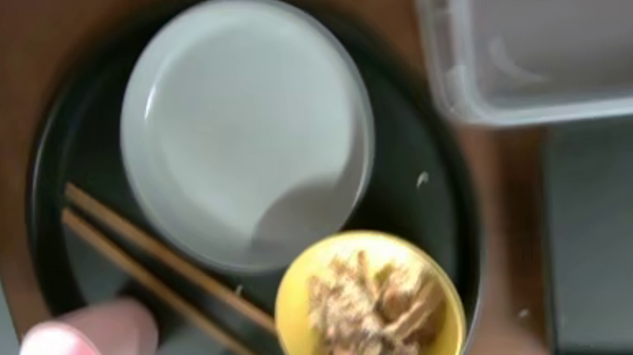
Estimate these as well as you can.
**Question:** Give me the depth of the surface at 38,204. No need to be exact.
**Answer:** 44 centimetres.

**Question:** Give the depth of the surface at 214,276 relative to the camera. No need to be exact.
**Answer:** 42 centimetres.

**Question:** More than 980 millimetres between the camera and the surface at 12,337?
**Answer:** No.

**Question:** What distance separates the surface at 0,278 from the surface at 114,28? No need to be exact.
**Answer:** 26 centimetres.

